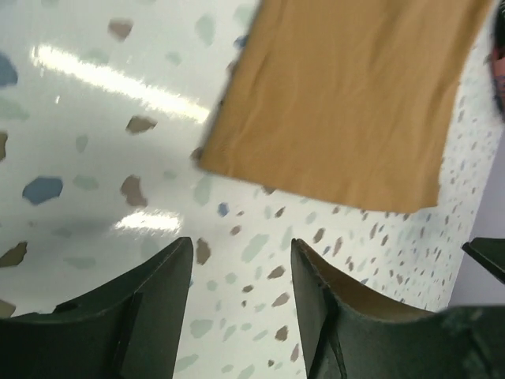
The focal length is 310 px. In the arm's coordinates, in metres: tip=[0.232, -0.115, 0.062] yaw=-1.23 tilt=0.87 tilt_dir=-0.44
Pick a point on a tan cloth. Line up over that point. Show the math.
Tan cloth: pixel (335, 112)
Going straight down, the gripper lands at: (186, 213)
Gap right in the picture ≈ 0.144 m
Gap up in the picture ≈ 0.059 m
Picture right, in the arm's axes = (cos(yaw), sin(yaw)) = (cos(-1.23), sin(-1.23)) = (0.334, -0.942)
Picture up, in the arm's axes = (-sin(yaw), cos(yaw)) = (0.942, 0.334)
Move = gap right × picture right + gap up × picture up = 0.144 × (0.334, -0.942) + 0.059 × (0.942, 0.334) = (0.104, -0.116) m
Target = tip + move = (0.232, -0.115) + (0.104, -0.116) = (0.336, -0.231) m
Length of the move = √(0.104² + (-0.116)²) = 0.156 m
Lined up before the move (within 0.02 m)? 0.156 ≥ 0.02, so no
